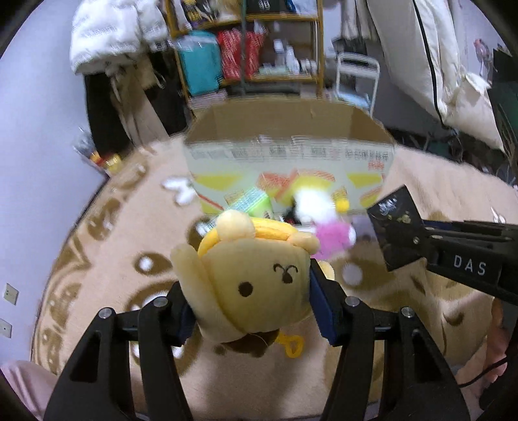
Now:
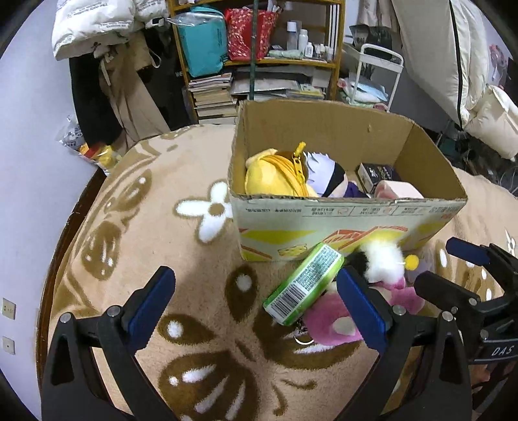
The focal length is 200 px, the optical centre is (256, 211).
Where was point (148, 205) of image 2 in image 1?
[143, 185]
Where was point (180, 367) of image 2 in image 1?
[143, 296]
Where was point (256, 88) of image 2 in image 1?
hidden
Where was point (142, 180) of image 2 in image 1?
[141, 168]
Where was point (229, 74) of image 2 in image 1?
[224, 92]
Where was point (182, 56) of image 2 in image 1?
[183, 76]
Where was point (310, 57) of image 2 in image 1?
[296, 72]
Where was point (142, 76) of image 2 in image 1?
[148, 94]
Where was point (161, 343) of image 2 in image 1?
[133, 276]
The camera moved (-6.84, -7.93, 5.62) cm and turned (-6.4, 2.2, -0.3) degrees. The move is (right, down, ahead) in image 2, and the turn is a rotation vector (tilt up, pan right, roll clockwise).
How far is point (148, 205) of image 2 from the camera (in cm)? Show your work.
In image 1: (143, 185)
Lens distortion: too large to triangulate
Estimated depth ~ 26.4 cm
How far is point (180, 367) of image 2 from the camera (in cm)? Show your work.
In image 1: (143, 296)
Lens distortion: too large to triangulate
Estimated depth ~ 14.6 cm
